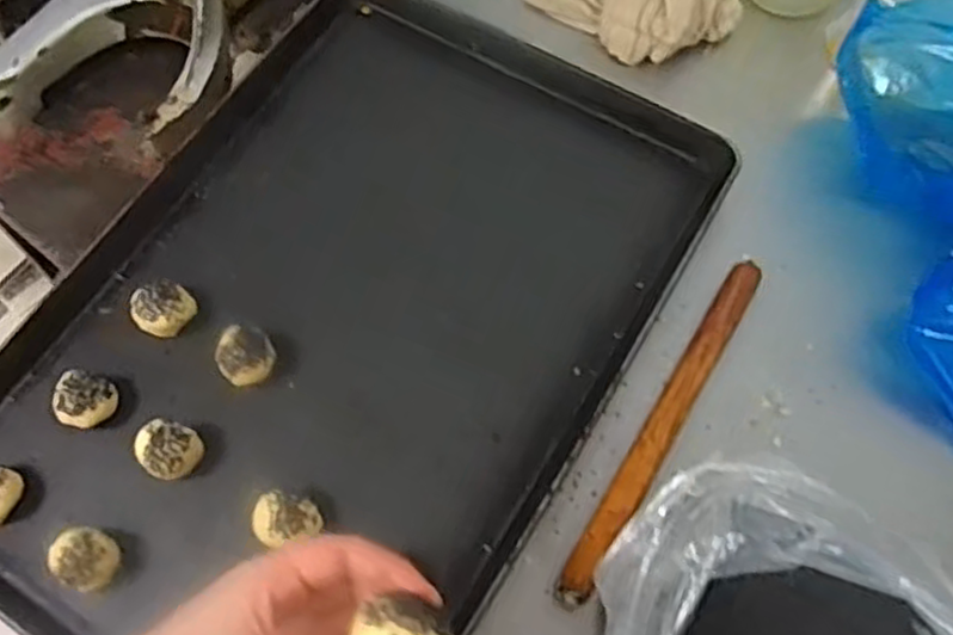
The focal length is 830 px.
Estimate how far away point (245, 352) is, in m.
0.611
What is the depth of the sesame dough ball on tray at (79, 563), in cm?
57.1
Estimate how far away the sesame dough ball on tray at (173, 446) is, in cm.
60.0
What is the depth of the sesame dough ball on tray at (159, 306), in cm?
64.9
